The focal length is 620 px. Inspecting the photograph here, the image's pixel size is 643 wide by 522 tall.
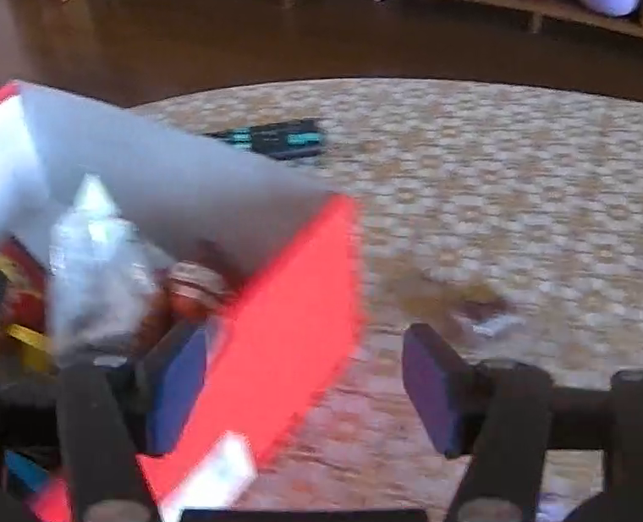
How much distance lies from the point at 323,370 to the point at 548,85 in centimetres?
137.8

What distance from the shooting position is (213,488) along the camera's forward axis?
0.267 metres

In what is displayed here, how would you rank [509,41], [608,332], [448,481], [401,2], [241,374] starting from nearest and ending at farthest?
[241,374], [448,481], [608,332], [509,41], [401,2]

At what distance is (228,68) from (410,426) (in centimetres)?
153.7

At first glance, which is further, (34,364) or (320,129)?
(320,129)

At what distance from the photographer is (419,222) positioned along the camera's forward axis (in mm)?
425

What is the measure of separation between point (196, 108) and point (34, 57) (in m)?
1.663

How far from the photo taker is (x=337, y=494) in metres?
0.288

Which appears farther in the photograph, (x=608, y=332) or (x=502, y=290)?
(x=502, y=290)

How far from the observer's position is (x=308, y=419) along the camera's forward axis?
0.320 metres

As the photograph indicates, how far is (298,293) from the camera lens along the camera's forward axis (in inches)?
10.59

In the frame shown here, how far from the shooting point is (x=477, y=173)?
0.457 m

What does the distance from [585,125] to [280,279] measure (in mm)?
362

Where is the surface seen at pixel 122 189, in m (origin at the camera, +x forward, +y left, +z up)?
(0.388, 0.127, 0.044)

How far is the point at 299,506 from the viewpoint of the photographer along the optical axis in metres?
0.286

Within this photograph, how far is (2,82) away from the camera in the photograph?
1.796 meters

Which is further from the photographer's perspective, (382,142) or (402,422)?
(382,142)

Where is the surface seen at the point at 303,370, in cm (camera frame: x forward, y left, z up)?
(30.2, 0.9, -5.3)

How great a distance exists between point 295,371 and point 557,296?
173mm

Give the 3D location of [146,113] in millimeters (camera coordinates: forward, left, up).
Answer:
(561, 163, 135)

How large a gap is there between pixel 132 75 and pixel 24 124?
141.0 centimetres

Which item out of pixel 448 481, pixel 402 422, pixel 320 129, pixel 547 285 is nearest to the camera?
pixel 448 481

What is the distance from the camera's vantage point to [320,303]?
289 millimetres
